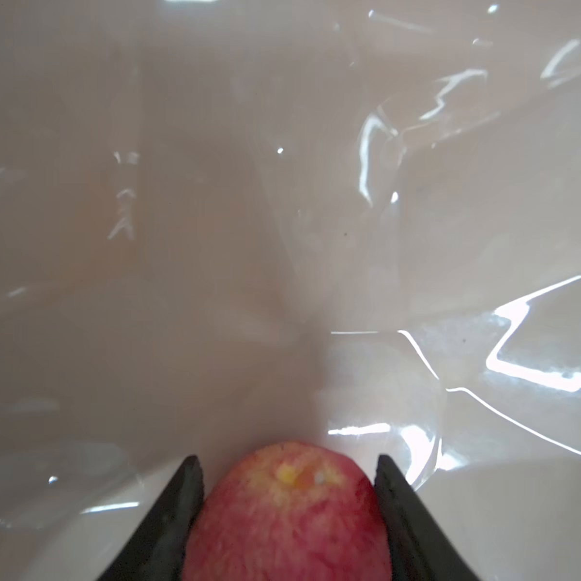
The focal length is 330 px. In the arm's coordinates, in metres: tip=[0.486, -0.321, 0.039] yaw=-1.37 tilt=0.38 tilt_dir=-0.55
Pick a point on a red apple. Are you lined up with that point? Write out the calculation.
Red apple: at (290, 519)
Spot straight below the gripper: (290, 473)
Offset right in the picture ≈ -0.006 m
Offset up in the picture ≈ 0.008 m (measured in the arm's xy plane; from this camera angle, the point appears below the landing spot)
Picture right, in the arm's axes = (cos(yaw), sin(yaw)) = (cos(-1.37), sin(-1.37)) = (0.199, -0.980)
Picture up, in the arm's axes = (-sin(yaw), cos(yaw)) = (0.980, 0.199)
Move = offset right × picture right + offset up × picture up = -0.006 × (0.199, -0.980) + 0.008 × (0.980, 0.199) = (0.007, 0.007) m
Target = tip + move = (0.486, -0.321) + (0.007, 0.007) = (0.493, -0.314) m
Distance to move = √(0.007² + 0.007²) = 0.010 m
Lined up (within 0.02 m)? 0.010 < 0.02, so yes
